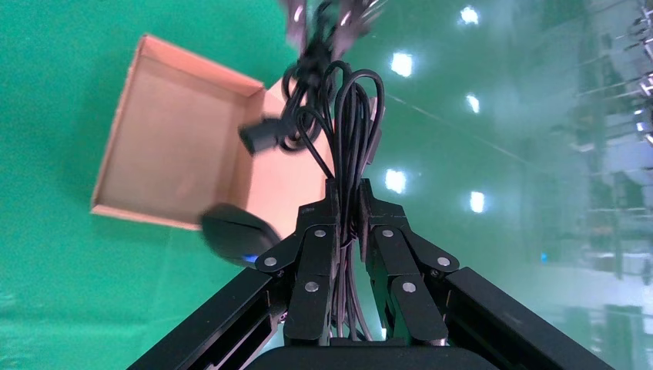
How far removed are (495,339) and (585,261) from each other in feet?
5.416

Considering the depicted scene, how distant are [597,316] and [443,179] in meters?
1.098

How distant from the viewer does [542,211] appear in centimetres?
118.6

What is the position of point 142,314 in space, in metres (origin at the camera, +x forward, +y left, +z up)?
(0.429, 0.240, -0.162)

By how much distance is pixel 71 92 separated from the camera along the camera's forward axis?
0.417 metres

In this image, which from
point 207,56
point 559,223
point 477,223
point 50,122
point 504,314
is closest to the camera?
point 504,314

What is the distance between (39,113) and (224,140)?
8.71 inches

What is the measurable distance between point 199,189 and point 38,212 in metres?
0.183

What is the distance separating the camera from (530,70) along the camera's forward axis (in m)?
1.271

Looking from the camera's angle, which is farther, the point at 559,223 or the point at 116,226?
the point at 559,223

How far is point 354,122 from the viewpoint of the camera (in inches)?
5.83

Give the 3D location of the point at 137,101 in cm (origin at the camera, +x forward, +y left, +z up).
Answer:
(45.5, 26.1, 11.9)

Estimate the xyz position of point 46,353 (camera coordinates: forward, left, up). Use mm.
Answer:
(374, 317, -185)

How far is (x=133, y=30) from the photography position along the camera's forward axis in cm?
46.7

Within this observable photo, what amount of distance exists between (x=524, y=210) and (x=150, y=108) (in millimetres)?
1118

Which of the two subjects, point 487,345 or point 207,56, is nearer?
point 487,345

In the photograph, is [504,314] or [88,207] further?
[88,207]

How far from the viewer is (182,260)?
0.466 meters

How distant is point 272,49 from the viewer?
0.594 meters

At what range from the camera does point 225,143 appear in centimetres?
51.9

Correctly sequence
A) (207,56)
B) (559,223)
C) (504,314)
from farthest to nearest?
1. (559,223)
2. (207,56)
3. (504,314)

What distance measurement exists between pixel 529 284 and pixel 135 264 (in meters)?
1.118

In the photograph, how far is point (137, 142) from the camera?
44.9 cm
